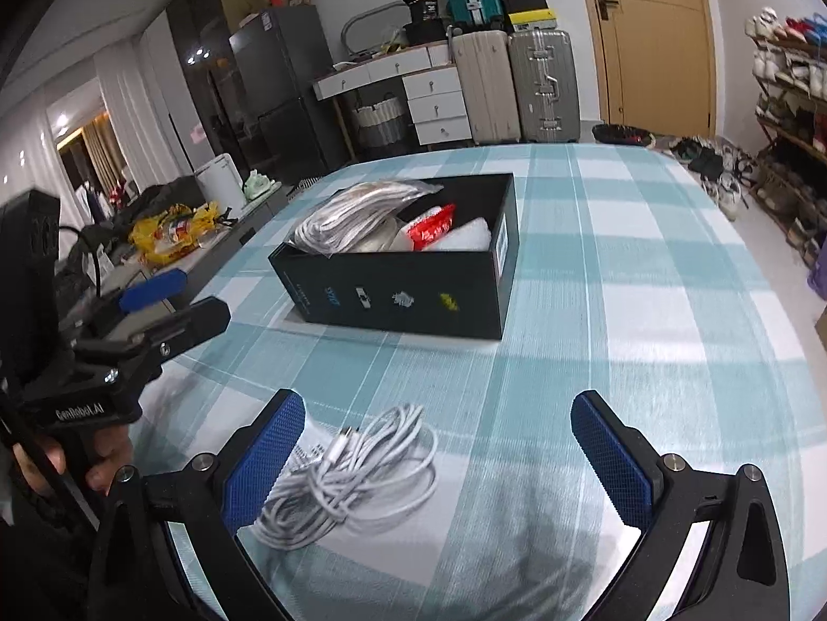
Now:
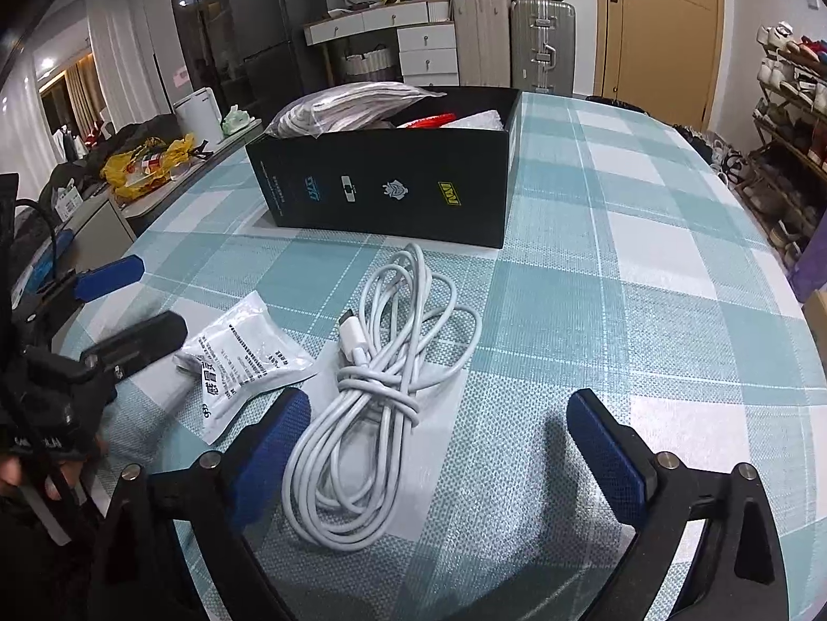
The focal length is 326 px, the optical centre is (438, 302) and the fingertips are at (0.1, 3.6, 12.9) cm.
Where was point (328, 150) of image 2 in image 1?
[341, 267]
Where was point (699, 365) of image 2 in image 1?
[680, 434]
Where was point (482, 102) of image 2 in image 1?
[475, 198]
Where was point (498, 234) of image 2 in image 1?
[495, 331]
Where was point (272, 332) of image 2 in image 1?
[311, 426]
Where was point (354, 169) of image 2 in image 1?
[366, 282]
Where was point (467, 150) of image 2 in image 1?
[458, 270]
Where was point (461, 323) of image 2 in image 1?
[463, 417]
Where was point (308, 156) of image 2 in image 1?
[324, 271]
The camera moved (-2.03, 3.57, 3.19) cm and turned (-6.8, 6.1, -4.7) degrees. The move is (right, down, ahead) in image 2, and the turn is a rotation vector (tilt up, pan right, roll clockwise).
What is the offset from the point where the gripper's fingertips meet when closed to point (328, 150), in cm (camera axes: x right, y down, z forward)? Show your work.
Same point in image 1: (341, 267)
Lens distortion: too large to triangulate
Estimated depth ≈ 17.0 cm
Right of the camera ≈ -6.5 cm
Down from the camera ≈ -9.0 cm
Offset = (right, down, depth) - fingertips = (-6.5, -9.0, 17.0) - (0.1, 3.6, 12.9) = (-6.6, -12.6, 4.1) cm
Would closing now pinch that exact spot? no
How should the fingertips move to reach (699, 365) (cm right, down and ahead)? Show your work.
Same point in image 1: (680, 434)
Lens distortion: too large to triangulate
Estimated depth ≈ 12.8 cm
Right of the camera ≈ 13.7 cm
Down from the camera ≈ 3.3 cm
Offset = (right, down, depth) - fingertips = (13.7, 3.3, 12.8) - (0.1, 3.6, 12.9) = (13.6, -0.3, -0.1) cm
Would closing now pinch that exact spot? no
